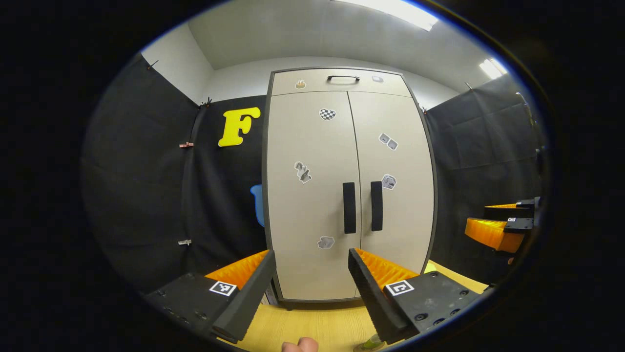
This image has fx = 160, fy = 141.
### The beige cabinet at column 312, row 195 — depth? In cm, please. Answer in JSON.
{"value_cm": 37.5}

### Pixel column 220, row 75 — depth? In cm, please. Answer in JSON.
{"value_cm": 96.0}

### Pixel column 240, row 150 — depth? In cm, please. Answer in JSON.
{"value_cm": 88.0}

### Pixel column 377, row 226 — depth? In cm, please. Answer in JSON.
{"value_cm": 30.6}

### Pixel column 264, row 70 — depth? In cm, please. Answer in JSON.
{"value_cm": 103.0}

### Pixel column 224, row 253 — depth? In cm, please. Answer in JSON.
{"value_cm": 72.0}

